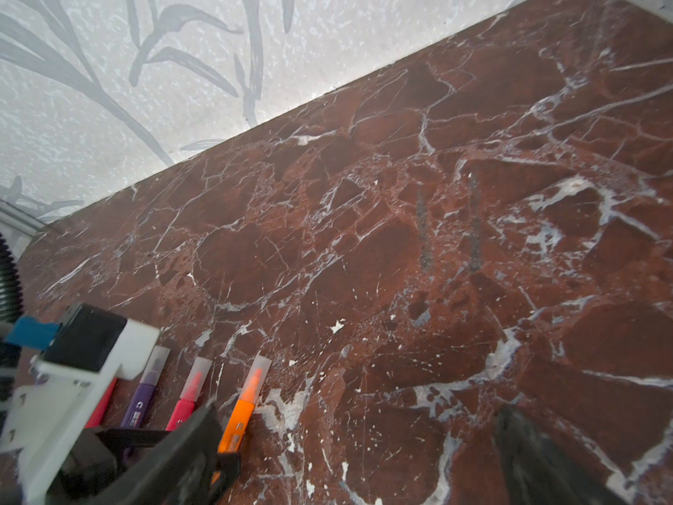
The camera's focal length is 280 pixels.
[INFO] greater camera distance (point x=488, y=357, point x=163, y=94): point x=163, y=94
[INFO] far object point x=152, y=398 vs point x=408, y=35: point x=408, y=35
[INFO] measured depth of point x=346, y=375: 23.3 cm
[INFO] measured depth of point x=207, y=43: 46.8 cm
